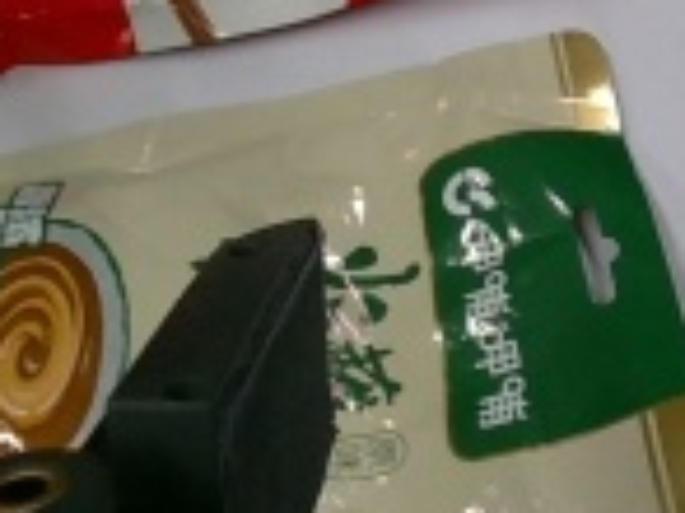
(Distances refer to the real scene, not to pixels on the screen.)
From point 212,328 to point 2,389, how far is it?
147 millimetres

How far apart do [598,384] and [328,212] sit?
7.9 centimetres

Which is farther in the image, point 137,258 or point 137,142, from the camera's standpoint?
point 137,142

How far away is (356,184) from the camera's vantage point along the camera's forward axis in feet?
0.778

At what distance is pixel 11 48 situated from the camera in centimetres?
28.3

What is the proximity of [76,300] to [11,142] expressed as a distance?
69 millimetres

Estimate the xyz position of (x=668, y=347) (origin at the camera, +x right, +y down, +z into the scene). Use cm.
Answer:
(6.0, 1.7, 18.1)

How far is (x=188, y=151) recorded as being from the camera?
9.96 inches

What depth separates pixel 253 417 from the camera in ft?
0.249

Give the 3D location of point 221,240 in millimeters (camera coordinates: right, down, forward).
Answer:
(-26, -4, 231)

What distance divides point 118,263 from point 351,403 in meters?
0.061

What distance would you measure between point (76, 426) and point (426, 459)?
0.068 meters

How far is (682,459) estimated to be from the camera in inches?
6.59

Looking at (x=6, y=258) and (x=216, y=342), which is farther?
(x=6, y=258)

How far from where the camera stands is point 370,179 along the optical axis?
0.237 metres

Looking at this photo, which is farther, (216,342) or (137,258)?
(137,258)

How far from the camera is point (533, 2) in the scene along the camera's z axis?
24.9 cm

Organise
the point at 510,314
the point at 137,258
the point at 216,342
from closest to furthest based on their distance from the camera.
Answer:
the point at 216,342 → the point at 510,314 → the point at 137,258

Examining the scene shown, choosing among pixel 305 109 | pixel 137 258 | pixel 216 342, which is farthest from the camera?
pixel 305 109

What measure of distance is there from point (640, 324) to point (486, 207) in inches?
1.84

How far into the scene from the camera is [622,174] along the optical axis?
0.212 m

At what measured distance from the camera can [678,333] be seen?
0.597ft

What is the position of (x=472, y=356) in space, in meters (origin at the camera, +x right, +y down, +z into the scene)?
(0.027, 0.020, 0.203)
